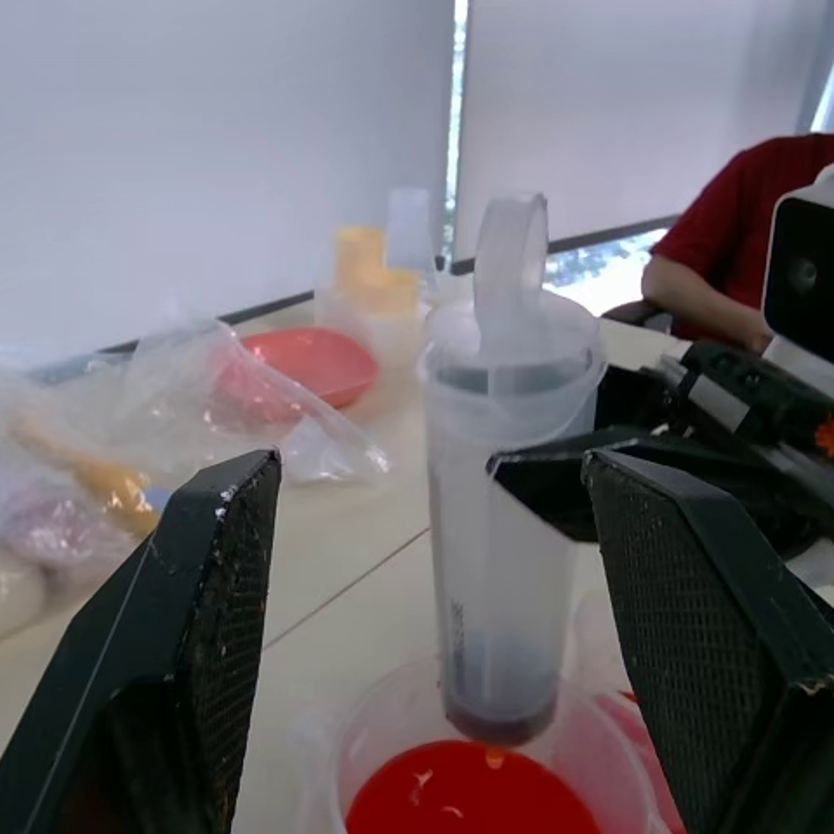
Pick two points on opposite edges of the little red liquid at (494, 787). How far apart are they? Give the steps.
Physical size: about 6.7 cm
Endpoints: (364, 787), (567, 787)
Size in the image = 567 - 364 = 203 px
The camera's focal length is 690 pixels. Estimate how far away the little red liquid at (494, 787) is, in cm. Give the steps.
Distance from the camera = focal length * physical size / size in the image = 690 * 6.7 / 203 = 22.8 cm
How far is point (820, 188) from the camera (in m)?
0.18
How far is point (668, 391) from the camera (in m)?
0.19
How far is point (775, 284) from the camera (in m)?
0.19
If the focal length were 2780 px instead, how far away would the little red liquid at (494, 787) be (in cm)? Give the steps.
Distance from the camera = focal length * physical size / size in the image = 2780 * 6.7 / 203 = 91.8 cm
